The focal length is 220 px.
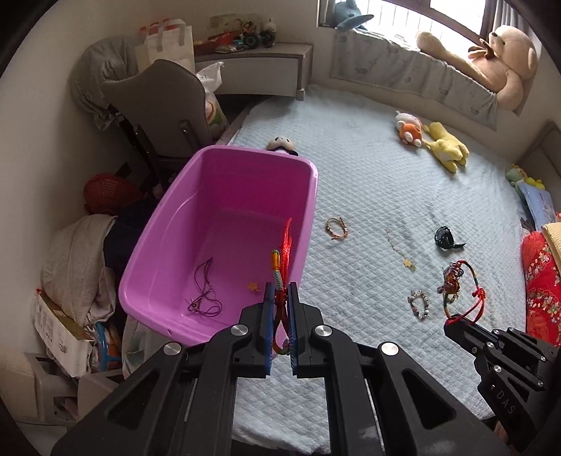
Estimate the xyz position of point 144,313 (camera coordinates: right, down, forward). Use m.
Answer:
(-0.187, 0.108, 0.240)

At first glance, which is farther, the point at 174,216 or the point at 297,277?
the point at 174,216

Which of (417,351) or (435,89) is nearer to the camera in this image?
(417,351)

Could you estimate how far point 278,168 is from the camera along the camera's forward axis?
0.42 meters

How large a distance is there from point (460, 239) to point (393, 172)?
0.33 metres

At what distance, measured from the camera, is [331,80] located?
0.98 metres

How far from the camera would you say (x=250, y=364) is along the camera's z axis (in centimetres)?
6.5

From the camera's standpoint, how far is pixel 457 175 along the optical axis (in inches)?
27.13

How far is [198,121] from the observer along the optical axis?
0.65m

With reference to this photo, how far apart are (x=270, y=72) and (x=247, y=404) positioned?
1050 mm

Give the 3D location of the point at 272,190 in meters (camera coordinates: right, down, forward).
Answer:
(-0.019, -0.097, 0.469)

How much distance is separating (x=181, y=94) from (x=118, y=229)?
0.52 meters

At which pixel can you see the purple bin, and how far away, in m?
[182, 218], 0.393 m

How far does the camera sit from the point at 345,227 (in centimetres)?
53.4

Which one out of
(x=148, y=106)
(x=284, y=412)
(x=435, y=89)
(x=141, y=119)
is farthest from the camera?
(x=435, y=89)

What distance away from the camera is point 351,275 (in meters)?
0.47

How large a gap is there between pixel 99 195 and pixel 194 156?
0.74 m

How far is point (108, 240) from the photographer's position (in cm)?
58.2

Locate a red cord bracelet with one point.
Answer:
(286, 246)
